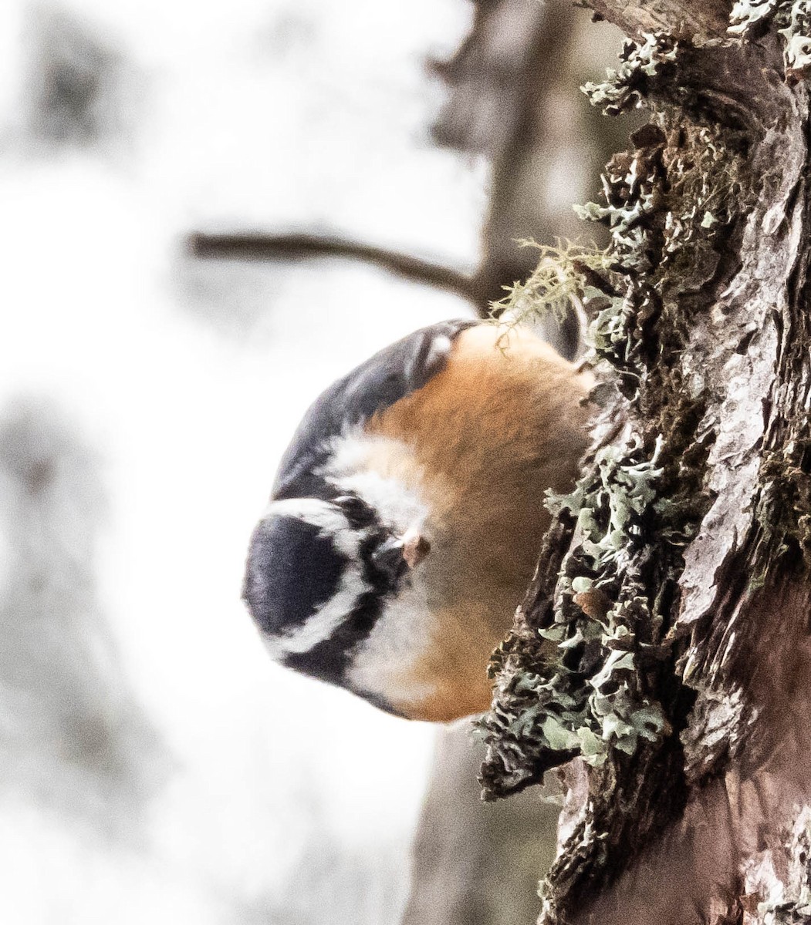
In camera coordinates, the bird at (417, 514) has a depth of 7.4 inches.
